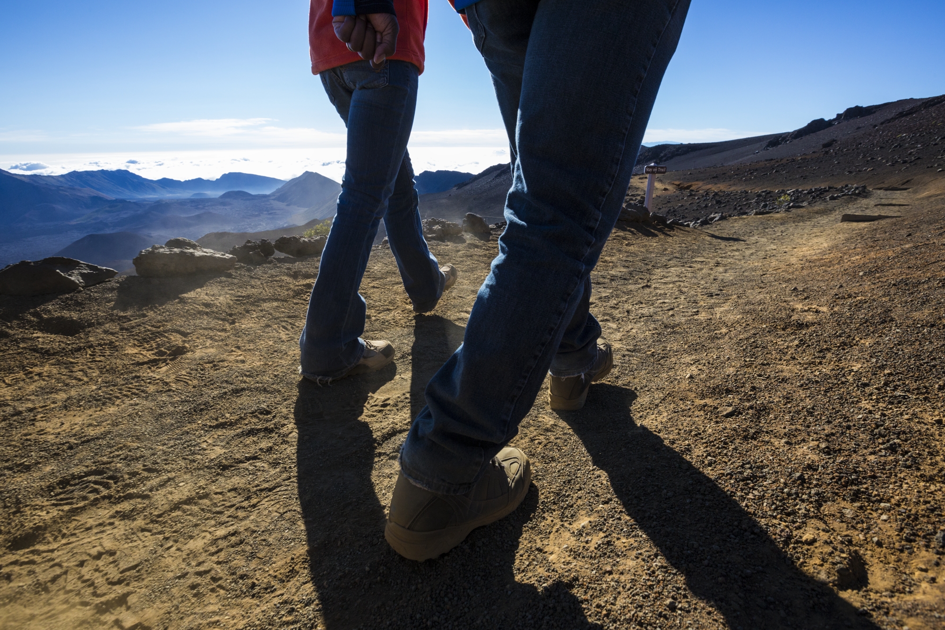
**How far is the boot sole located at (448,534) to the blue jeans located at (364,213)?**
79 centimetres

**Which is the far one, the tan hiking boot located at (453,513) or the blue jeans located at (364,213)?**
the blue jeans

